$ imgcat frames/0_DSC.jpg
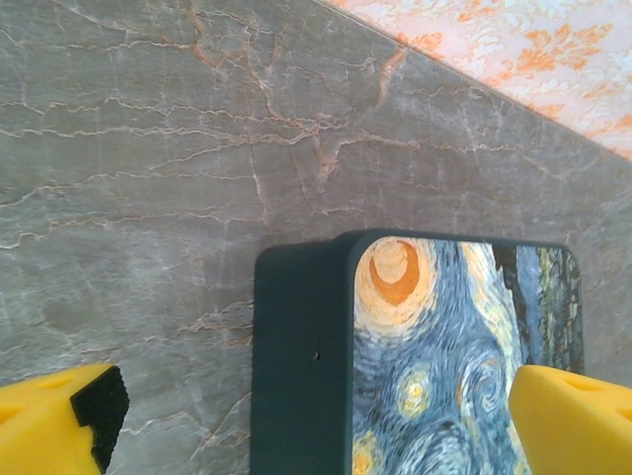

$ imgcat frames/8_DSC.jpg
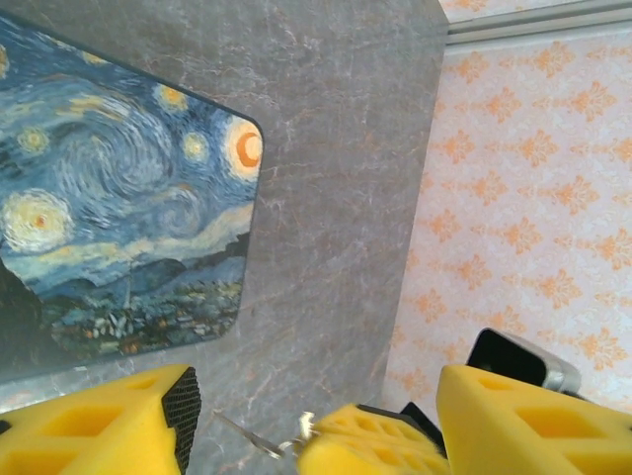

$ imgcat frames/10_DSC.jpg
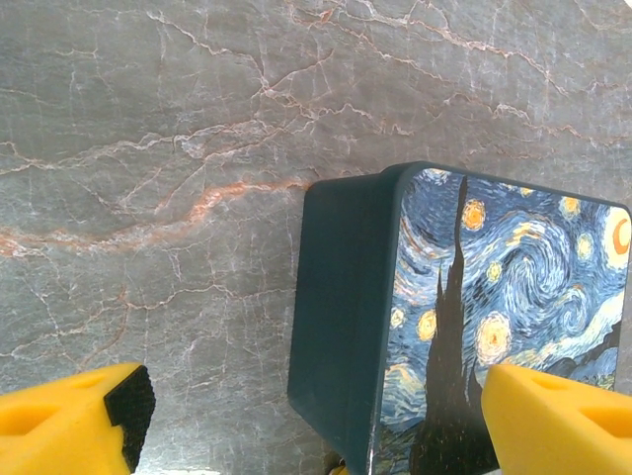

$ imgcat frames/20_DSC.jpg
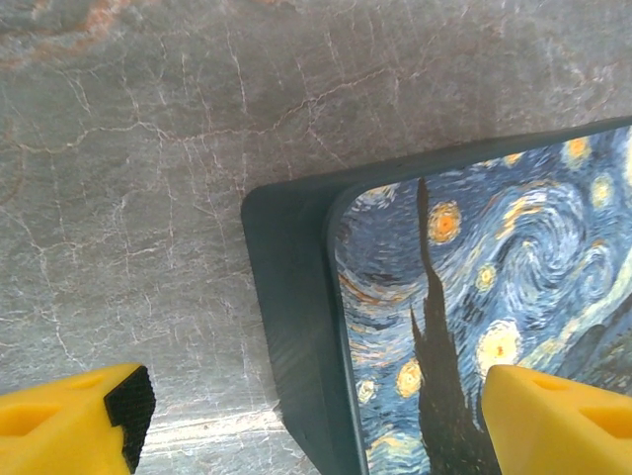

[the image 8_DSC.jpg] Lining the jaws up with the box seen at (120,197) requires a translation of 0.084 meters to the left and 0.016 meters up.
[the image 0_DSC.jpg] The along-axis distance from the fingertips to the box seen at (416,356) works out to 0.023 meters.
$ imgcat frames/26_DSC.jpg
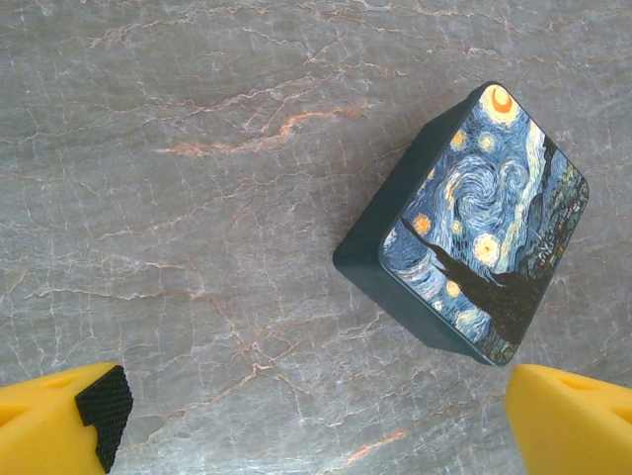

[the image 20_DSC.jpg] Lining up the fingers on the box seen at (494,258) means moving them 0.058 meters to the right and 0.012 meters up.
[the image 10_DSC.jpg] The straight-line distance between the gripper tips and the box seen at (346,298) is 0.067 meters.
